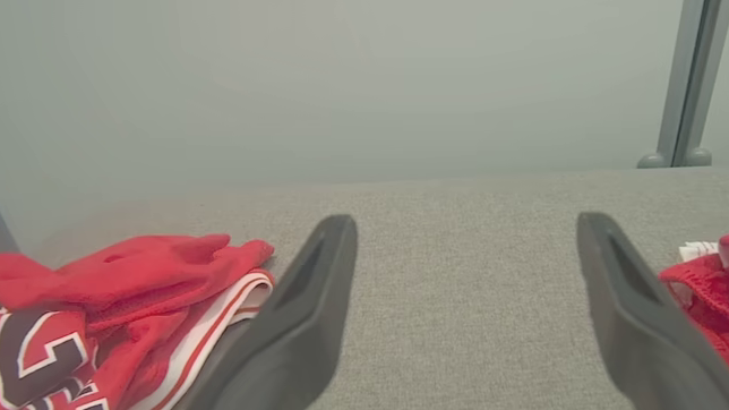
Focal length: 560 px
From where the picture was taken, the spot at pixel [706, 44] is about 26.6 in away.
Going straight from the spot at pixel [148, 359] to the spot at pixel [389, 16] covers 20.2 in.
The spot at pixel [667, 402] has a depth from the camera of 2.5 in.
